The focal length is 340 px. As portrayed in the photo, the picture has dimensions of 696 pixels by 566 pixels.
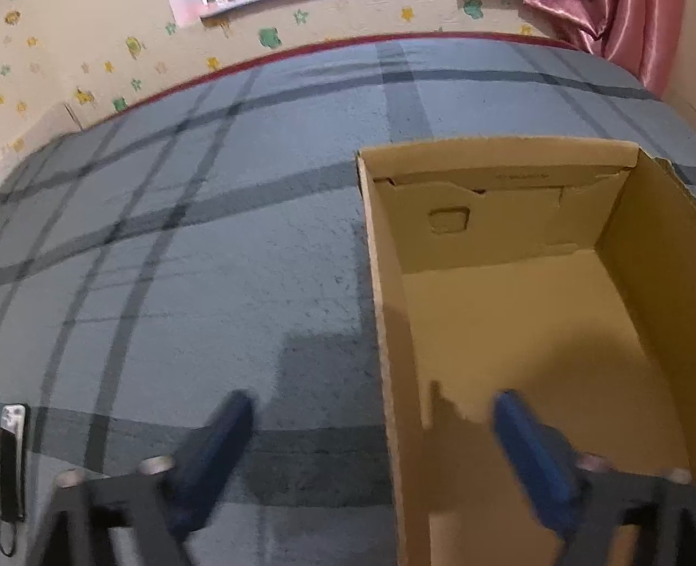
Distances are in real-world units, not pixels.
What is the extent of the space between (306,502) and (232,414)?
0.132 metres

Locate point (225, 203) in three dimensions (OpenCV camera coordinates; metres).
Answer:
(-0.150, -0.097, 0.387)

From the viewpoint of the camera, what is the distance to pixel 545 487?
6.1cm

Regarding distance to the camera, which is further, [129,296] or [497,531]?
[129,296]

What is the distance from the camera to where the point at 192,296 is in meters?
0.303

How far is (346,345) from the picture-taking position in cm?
24.5

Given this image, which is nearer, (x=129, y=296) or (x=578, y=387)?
(x=578, y=387)

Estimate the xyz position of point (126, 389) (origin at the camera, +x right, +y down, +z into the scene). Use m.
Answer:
(-0.203, 0.091, 0.248)

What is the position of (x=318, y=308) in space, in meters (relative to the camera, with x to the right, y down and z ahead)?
(-0.024, 0.020, 0.269)

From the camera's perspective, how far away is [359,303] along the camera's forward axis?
0.266m

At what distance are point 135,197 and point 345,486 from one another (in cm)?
50.3

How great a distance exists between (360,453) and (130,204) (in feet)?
1.596

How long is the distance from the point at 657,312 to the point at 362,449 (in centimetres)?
24.6

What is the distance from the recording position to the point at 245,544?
0.527ft

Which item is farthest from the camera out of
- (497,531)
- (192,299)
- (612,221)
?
(192,299)

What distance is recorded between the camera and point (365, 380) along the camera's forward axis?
0.226 meters

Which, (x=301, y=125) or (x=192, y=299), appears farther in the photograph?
(x=301, y=125)

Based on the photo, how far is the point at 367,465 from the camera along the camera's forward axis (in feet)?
0.621

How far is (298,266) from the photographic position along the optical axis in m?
0.300

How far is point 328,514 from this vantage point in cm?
17.2

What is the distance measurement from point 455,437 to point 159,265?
0.340 meters

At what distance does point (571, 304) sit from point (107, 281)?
0.492 metres

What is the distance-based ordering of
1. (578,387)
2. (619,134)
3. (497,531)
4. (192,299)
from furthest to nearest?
(619,134), (192,299), (578,387), (497,531)
